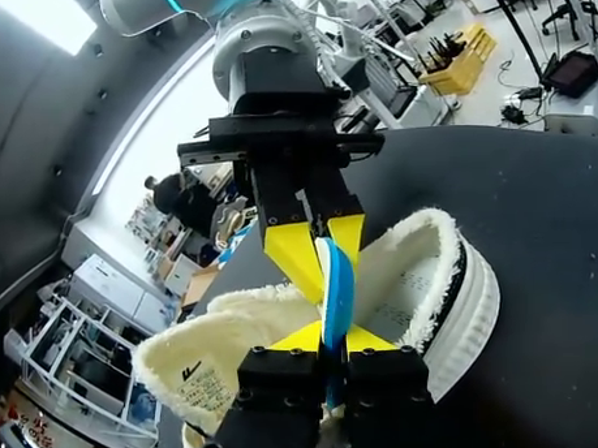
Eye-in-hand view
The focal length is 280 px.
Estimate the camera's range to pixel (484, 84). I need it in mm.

1505 mm

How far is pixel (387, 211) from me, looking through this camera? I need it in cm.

24.5 cm

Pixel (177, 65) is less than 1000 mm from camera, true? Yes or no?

no

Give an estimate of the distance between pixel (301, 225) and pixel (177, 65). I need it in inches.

188.0 in

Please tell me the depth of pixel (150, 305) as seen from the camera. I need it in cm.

375.4 cm

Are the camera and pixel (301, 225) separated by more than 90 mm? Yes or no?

yes

